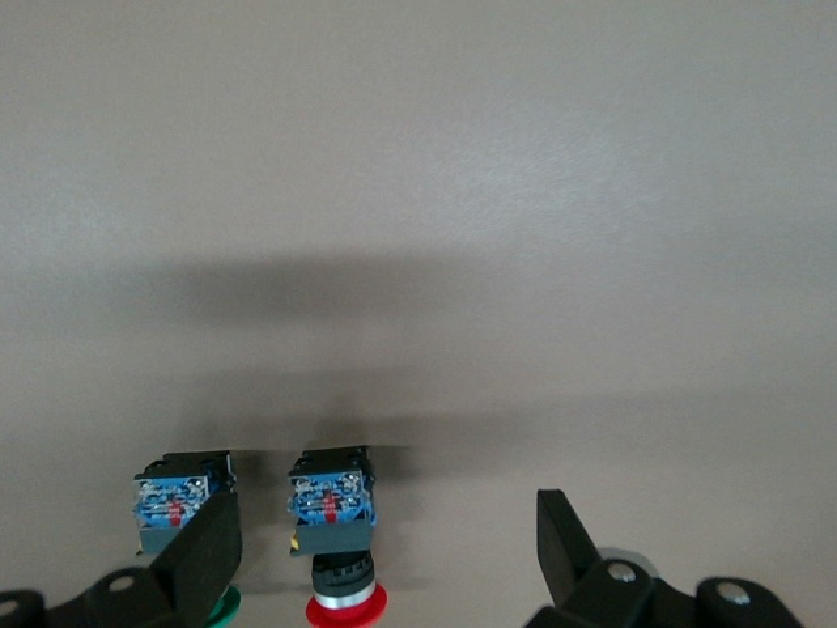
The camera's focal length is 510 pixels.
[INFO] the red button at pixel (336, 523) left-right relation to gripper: Left.
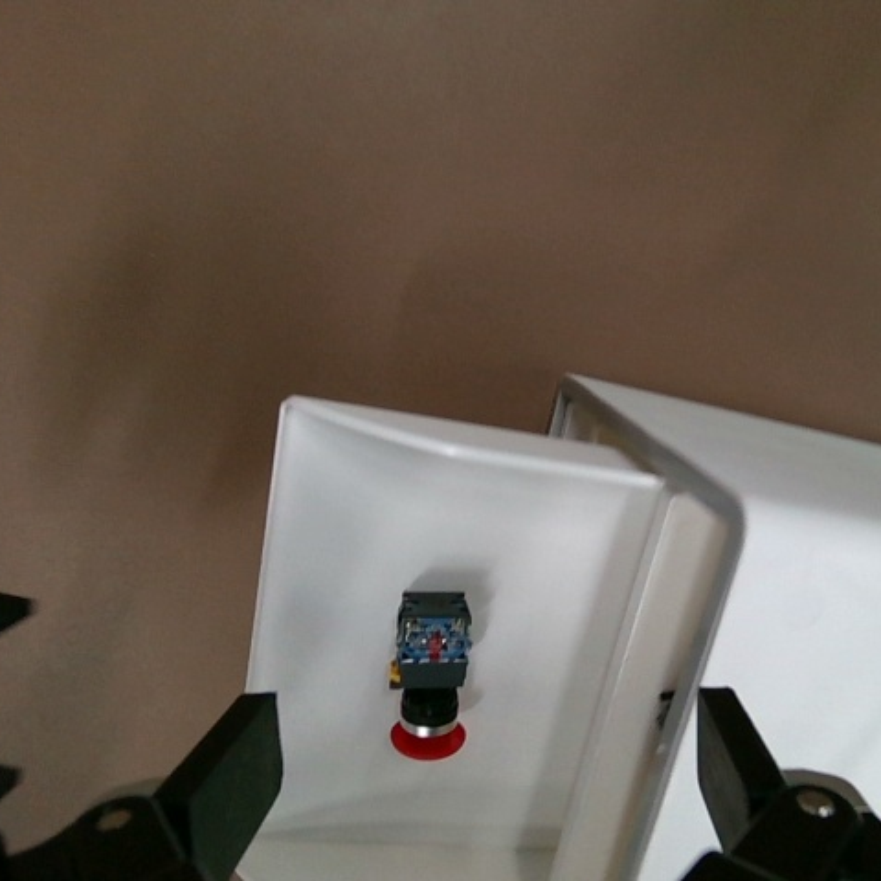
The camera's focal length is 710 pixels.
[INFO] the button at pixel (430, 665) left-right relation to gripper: Left.
